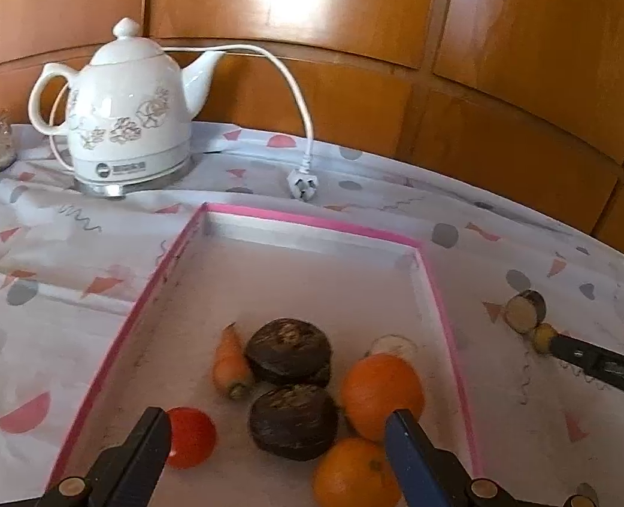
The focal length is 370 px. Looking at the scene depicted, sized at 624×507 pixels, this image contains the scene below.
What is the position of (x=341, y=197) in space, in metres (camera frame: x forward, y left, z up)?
(0.415, -0.034, 0.063)

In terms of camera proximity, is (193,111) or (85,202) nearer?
(85,202)

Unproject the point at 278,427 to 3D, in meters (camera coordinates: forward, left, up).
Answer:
(0.146, 0.014, -0.075)

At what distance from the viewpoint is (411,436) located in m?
0.088

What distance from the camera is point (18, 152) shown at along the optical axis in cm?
42.6

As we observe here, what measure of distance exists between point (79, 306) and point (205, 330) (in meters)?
0.096

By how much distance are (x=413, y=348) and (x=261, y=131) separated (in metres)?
0.359

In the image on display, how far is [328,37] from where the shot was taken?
418 mm

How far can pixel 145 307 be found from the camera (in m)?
0.197

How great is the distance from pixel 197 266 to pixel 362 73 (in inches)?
13.46

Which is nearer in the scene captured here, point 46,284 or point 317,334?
point 317,334

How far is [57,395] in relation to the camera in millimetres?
158

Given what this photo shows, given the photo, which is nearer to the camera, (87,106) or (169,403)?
(169,403)

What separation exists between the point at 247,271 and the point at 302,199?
0.153 m

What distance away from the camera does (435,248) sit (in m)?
0.362

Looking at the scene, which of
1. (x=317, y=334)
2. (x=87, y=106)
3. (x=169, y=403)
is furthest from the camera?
(x=87, y=106)

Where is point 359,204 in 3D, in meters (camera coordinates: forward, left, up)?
(0.409, -0.053, 0.056)

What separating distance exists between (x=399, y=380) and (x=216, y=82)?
0.459m

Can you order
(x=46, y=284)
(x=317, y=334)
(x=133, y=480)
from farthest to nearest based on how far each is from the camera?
(x=46, y=284)
(x=317, y=334)
(x=133, y=480)

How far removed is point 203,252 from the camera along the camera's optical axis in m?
0.282

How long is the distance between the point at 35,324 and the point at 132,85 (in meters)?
0.246

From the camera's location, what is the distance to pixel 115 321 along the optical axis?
0.694 ft

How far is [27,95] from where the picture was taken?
0.458m
